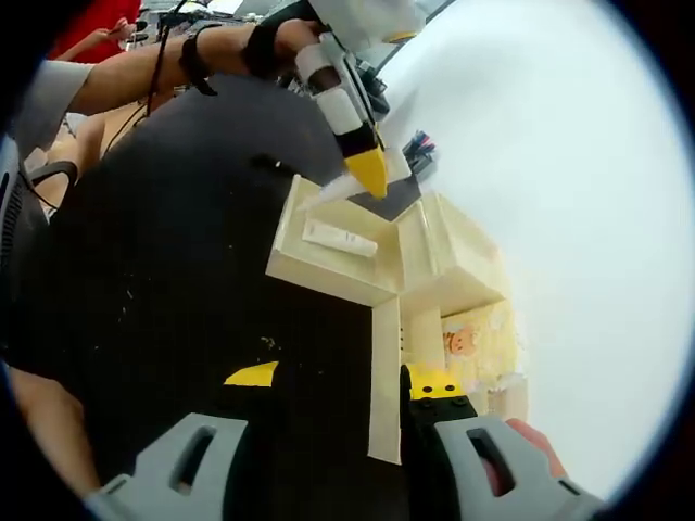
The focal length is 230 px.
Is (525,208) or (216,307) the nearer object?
(216,307)

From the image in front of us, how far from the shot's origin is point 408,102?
95.6 cm

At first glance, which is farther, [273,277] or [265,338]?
[273,277]

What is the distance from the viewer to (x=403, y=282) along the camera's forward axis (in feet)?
0.97

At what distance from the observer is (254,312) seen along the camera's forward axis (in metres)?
0.23

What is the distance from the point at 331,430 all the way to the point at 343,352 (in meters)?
0.10

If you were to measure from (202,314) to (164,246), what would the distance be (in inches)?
3.46

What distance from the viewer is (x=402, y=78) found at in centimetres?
117.0

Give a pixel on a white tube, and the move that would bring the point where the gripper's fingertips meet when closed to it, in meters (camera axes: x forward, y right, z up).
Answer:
(339, 238), offset (0.205, -0.019, 0.087)

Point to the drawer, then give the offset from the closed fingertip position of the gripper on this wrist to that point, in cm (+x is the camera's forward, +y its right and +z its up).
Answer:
(290, 255), offset (9.9, -6.6, 6.0)

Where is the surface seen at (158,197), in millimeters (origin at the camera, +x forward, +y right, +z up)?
(208, -232, 79)

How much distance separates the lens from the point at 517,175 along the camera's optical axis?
373 millimetres

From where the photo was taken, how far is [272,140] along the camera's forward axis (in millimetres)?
380

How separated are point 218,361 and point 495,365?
0.33 metres

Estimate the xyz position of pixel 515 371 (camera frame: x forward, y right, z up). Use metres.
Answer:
(0.208, 0.218, -0.143)

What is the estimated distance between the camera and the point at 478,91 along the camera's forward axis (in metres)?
0.53

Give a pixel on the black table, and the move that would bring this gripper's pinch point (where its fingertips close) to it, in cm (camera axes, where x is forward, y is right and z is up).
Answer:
[163,240], offset (6.9, -21.2, 7.7)

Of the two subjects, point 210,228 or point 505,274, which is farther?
point 505,274

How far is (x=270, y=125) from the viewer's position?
402 millimetres

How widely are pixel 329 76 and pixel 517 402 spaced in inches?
17.65
